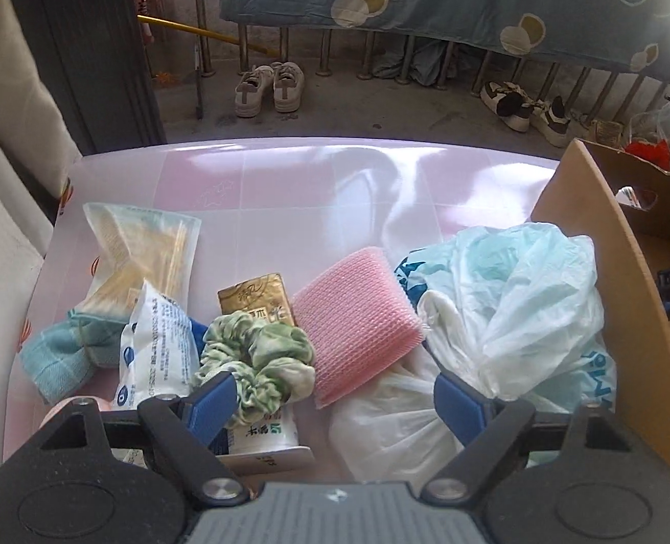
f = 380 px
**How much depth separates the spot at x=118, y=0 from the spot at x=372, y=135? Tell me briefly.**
Approximately 24.6 inches.

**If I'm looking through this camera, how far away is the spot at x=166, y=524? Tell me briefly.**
Somewhere near 1.8 inches.

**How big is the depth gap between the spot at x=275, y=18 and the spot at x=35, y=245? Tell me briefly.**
The gap is 27.2 inches.

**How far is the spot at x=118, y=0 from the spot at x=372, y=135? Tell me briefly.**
I'd say 31.0 inches.

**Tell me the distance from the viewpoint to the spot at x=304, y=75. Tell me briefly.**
The spot at x=304, y=75 sits about 47.8 inches away.

